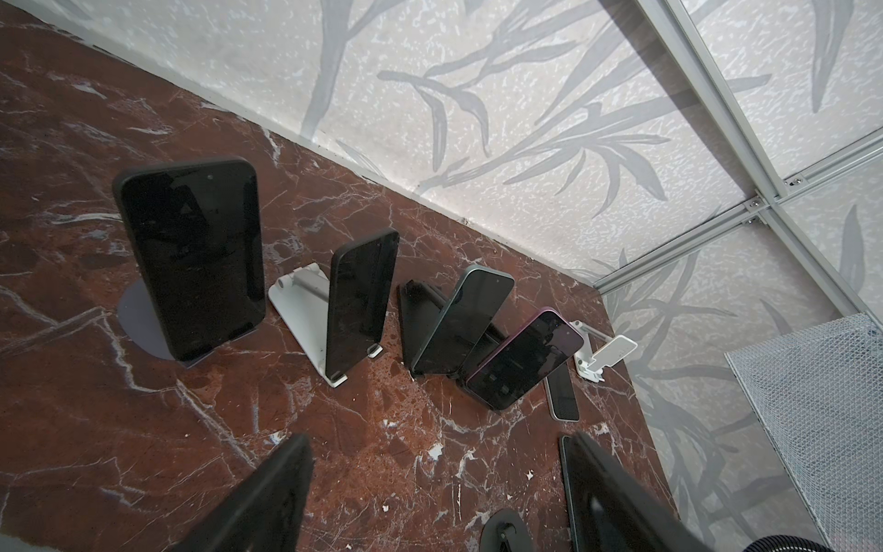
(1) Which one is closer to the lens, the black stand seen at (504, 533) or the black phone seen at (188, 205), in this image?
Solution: the black phone
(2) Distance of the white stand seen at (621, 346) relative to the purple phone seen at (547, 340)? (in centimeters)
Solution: 29.7 cm
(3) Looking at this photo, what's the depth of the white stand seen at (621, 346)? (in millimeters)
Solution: 576 mm
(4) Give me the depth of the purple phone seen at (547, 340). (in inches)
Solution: 14.6 in
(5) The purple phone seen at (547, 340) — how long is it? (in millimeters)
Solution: 149 mm
